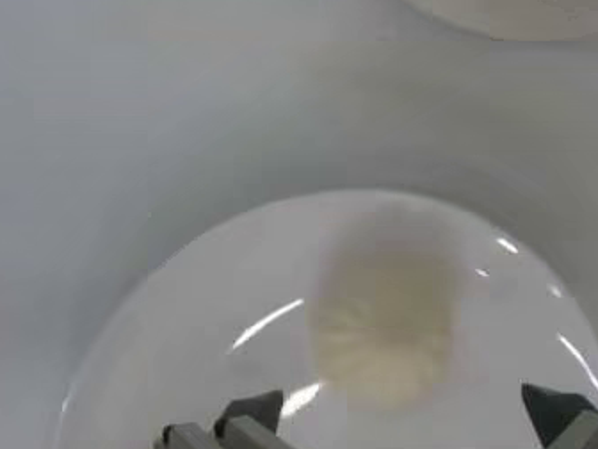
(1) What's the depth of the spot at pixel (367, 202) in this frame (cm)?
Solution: about 30.6 cm
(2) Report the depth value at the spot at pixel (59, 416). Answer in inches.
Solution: about 12.1 in
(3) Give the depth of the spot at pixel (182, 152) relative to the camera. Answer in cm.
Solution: about 32.0 cm
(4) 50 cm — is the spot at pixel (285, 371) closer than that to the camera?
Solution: yes
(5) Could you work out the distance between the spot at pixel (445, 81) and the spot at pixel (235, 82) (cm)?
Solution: about 11.9 cm
